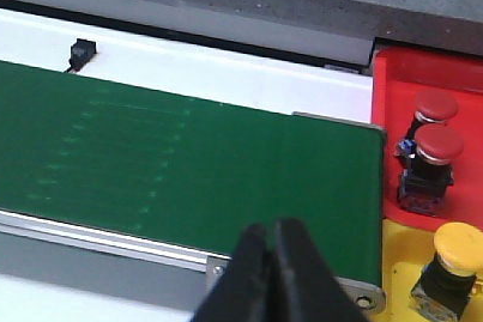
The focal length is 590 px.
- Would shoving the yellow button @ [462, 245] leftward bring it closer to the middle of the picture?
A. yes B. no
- A
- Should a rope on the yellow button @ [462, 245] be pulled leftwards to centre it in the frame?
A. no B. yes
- B
